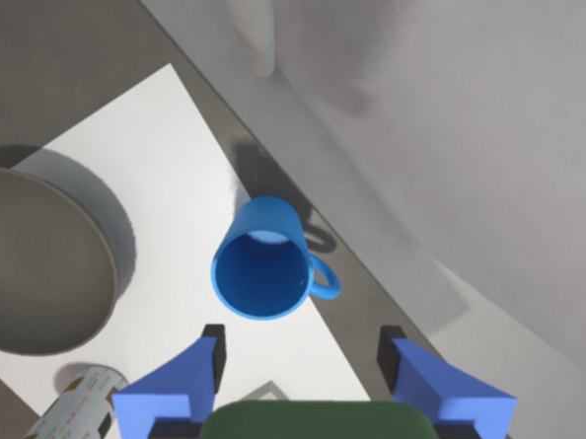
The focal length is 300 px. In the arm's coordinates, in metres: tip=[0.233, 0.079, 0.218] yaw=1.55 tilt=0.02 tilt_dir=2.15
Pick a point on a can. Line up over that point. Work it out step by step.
Can: at (69, 427)
Spot straight below the gripper: (288, 230)
Gap right in the picture ~ -0.208 m
Gap up in the picture ~ -0.173 m
Picture right, in the arm's axes = (cos(yaw), sin(yaw)) = (cos(1.55), sin(1.55)) = (0.021, 1.000)
Picture up, in the arm's axes = (-sin(yaw), cos(yaw)) = (-1.000, 0.021)
Move = gap right * picture right + gap up * picture up = -0.208 * (0.021, 1.000) + (-0.173) * (-1.000, 0.021) = (0.169, -0.212) m
Target = tip + move = (0.233, 0.079) + (0.169, -0.212) = (0.402, -0.133) m
Length of the move = sqrt(0.169**2 + (-0.212)**2) = 0.271 m
Lined up before moving (within 0.02 m)? 0.271 >= 0.02, so no
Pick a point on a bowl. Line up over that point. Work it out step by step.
Bowl: at (34, 265)
Spot straight below the gripper: (288, 230)
Gap right in the picture ~ -0.266 m
Gap up in the picture ~ -0.039 m
Picture right, in the arm's axes = (cos(yaw), sin(yaw)) = (cos(1.55), sin(1.55)) = (0.021, 1.000)
Picture up, in the arm's axes = (-sin(yaw), cos(yaw)) = (-1.000, 0.021)
Move = gap right * picture right + gap up * picture up = -0.266 * (0.021, 1.000) + (-0.039) * (-1.000, 0.021) = (0.033, -0.267) m
Target = tip + move = (0.233, 0.079) + (0.033, -0.267) = (0.266, -0.188) m
Length of the move = sqrt(0.033**2 + (-0.267)**2) = 0.269 m
Lined up before moving (within 0.02 m)? 0.269 >= 0.02, so no
